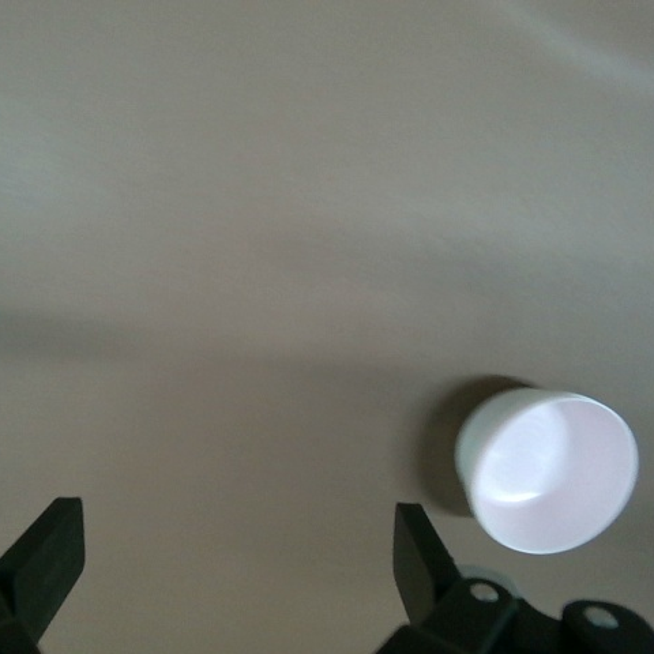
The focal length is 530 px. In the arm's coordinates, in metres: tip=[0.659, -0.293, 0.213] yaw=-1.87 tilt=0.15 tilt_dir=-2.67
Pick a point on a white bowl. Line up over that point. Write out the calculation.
White bowl: at (545, 457)
Spot straight below the gripper: (226, 366)
Gap right in the picture ≈ 0.236 m
Gap up in the picture ≈ -0.079 m
Picture right, in the arm's axes = (cos(yaw), sin(yaw)) = (cos(-1.87), sin(-1.87)) = (-0.295, -0.956)
Picture up, in the arm's axes = (-sin(yaw), cos(yaw)) = (0.956, -0.295)
Move = gap right · picture right + gap up · picture up = 0.236 · (-0.295, -0.956) + (-0.079) · (0.956, -0.295) = (-0.145, -0.202) m
Target = tip + move = (0.659, -0.293) + (-0.145, -0.202) = (0.514, -0.495) m
Distance to move = √((-0.145)² + (-0.202)²) = 0.249 m
Lined up to begin with (within 0.02 m)? 0.249 ≥ 0.02, so no
